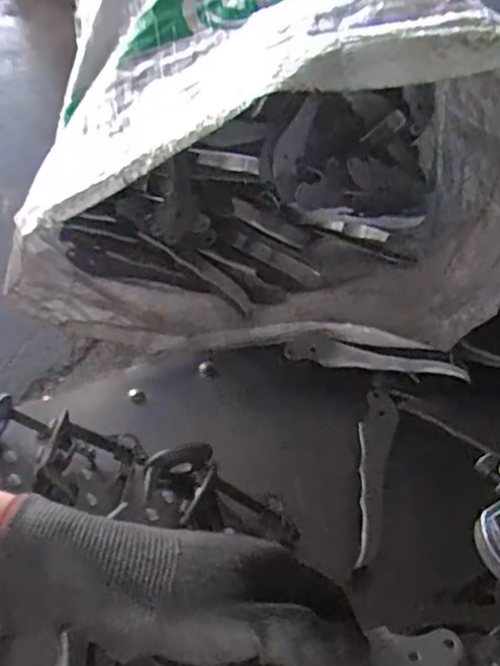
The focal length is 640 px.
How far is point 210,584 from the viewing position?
24.1 centimetres

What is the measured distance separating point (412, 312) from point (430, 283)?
1.02 inches

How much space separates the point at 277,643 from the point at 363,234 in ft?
1.149

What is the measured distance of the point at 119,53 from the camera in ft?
1.420

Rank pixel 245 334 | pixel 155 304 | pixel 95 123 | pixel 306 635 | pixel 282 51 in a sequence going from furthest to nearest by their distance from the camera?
pixel 155 304, pixel 245 334, pixel 95 123, pixel 282 51, pixel 306 635

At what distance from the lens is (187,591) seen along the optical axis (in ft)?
0.781

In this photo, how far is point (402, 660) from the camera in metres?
0.263

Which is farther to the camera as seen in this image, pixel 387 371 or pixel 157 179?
pixel 387 371

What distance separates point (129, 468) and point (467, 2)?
325 millimetres

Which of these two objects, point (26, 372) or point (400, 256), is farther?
point (400, 256)

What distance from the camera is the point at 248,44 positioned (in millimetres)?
374

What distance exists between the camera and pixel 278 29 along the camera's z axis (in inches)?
14.13

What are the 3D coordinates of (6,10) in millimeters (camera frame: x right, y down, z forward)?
(-376, -497, 969)

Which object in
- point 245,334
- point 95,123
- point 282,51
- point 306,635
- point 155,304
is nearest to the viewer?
point 306,635

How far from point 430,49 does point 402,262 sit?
0.216 m

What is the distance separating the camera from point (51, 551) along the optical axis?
0.237m

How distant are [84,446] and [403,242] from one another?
298 mm

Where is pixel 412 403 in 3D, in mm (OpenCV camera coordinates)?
(111, 48, 439)

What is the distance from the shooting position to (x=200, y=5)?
1.405 feet

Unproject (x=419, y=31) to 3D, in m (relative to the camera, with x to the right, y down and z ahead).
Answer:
(0.084, -0.149, 0.320)

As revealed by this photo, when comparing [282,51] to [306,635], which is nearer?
[306,635]

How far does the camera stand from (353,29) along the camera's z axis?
0.340 metres

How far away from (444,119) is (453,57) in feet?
0.578
